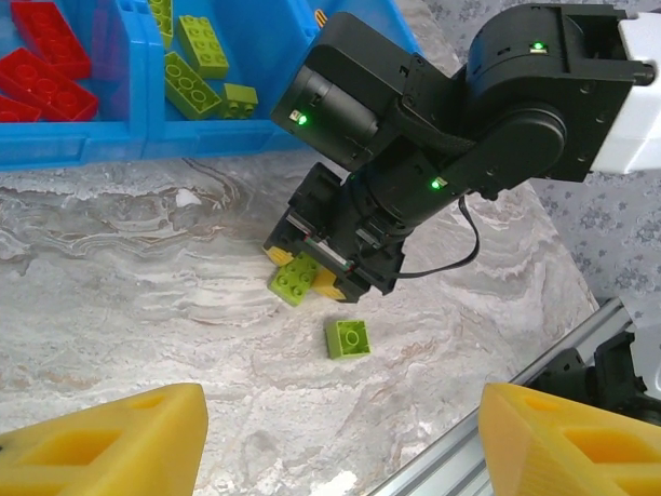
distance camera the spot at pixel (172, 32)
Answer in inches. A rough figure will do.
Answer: 16 inches
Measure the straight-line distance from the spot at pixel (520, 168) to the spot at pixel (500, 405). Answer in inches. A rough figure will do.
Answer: 6 inches
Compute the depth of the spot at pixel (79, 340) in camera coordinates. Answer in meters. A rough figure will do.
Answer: 0.29 meters
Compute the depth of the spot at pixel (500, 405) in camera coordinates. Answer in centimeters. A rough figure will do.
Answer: 8 centimeters
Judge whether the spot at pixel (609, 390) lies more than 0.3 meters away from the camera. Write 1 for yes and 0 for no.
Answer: 1
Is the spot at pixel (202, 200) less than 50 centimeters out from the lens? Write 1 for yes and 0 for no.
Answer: 1
